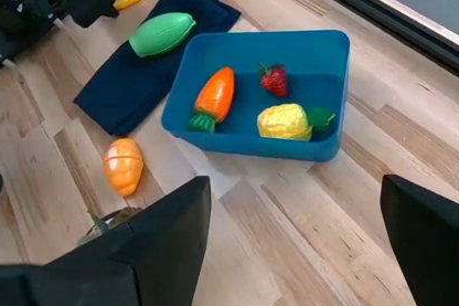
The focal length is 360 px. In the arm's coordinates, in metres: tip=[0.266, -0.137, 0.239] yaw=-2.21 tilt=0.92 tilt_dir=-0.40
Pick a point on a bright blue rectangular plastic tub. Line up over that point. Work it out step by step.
Bright blue rectangular plastic tub: pixel (331, 62)
Where the gripper would land: (360, 284)
Offset right in the picture ~ -0.001 m
Offset up in the picture ~ 0.225 m
Picture right, in the arm's axes = (cos(yaw), sin(yaw)) = (cos(-2.21), sin(-2.21)) = (-0.597, -0.803)
Picture up, in the arm's axes = (-sin(yaw), cos(yaw)) = (0.803, -0.597)
Move = offset right * picture right + offset up * picture up = -0.001 * (-0.597, -0.803) + 0.225 * (0.803, -0.597) = (0.181, -0.134) m
Target = tip + move = (0.266, -0.137) + (0.181, -0.134) = (0.447, -0.271) m
Length of the move = sqrt(0.181**2 + (-0.134)**2) = 0.225 m
Already lined up (within 0.02 m)? 0.225 >= 0.02, so no
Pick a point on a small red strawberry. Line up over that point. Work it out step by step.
Small red strawberry: pixel (273, 78)
Where the gripper would land: (360, 284)
Offset right in the picture ~ -0.067 m
Offset up in the picture ~ 0.211 m
Picture right, in the arm's axes = (cos(yaw), sin(yaw)) = (cos(-2.21), sin(-2.21)) = (-0.597, -0.803)
Picture up, in the arm's axes = (-sin(yaw), cos(yaw)) = (0.803, -0.597)
Move = offset right * picture right + offset up * picture up = -0.067 * (-0.597, -0.803) + 0.211 * (0.803, -0.597) = (0.209, -0.072) m
Target = tip + move = (0.266, -0.137) + (0.209, -0.072) = (0.475, -0.209) m
Length of the move = sqrt(0.209**2 + (-0.072)**2) = 0.221 m
Already lined up (within 0.02 m)? 0.221 >= 0.02, so no
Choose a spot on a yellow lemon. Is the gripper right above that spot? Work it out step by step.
Yellow lemon: pixel (284, 122)
Where the gripper would land: (360, 284)
Offset right in the picture ~ -0.051 m
Offset up in the picture ~ 0.143 m
Picture right, in the arm's axes = (cos(yaw), sin(yaw)) = (cos(-2.21), sin(-2.21)) = (-0.597, -0.803)
Picture up, in the arm's axes = (-sin(yaw), cos(yaw)) = (0.803, -0.597)
Move = offset right * picture right + offset up * picture up = -0.051 * (-0.597, -0.803) + 0.143 * (0.803, -0.597) = (0.145, -0.044) m
Target = tip + move = (0.266, -0.137) + (0.145, -0.044) = (0.411, -0.181) m
Length of the move = sqrt(0.145**2 + (-0.044)**2) = 0.152 m
Lined up (within 0.02 m)? 0.152 >= 0.02, so no
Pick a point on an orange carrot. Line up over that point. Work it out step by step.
Orange carrot: pixel (213, 98)
Where the gripper would land: (360, 284)
Offset right in the picture ~ -0.136 m
Offset up in the picture ~ 0.193 m
Picture right, in the arm's axes = (cos(yaw), sin(yaw)) = (cos(-2.21), sin(-2.21)) = (-0.597, -0.803)
Picture up, in the arm's axes = (-sin(yaw), cos(yaw)) = (0.803, -0.597)
Move = offset right * picture right + offset up * picture up = -0.136 * (-0.597, -0.803) + 0.193 * (0.803, -0.597) = (0.236, -0.006) m
Target = tip + move = (0.266, -0.137) + (0.236, -0.006) = (0.502, -0.143) m
Length of the move = sqrt(0.236**2 + (-0.006)**2) = 0.236 m
Already lined up (within 0.02 m)? 0.236 >= 0.02, so no
